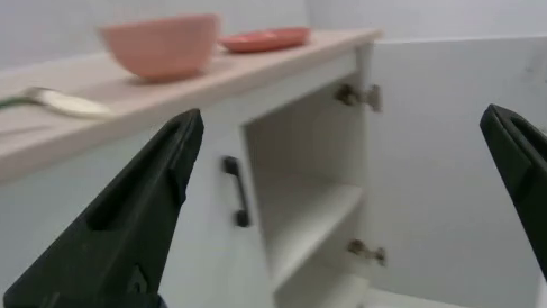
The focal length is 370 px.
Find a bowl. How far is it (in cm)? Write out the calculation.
Pixel: (161, 48)
Endpoints: (114, 57), (215, 43)
Size in pixels = √((215 - 114)² + (57 - 43)²) = 102 px
True size ≈ 12.6 cm
Depth = focal length × true size / size in pixels = 370 × 12.6 / 102 = 45.7 cm
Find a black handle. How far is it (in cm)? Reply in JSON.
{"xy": [231, 164], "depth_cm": 51.5}
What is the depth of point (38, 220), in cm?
32.2
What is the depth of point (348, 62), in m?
0.78
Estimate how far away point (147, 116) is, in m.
0.39
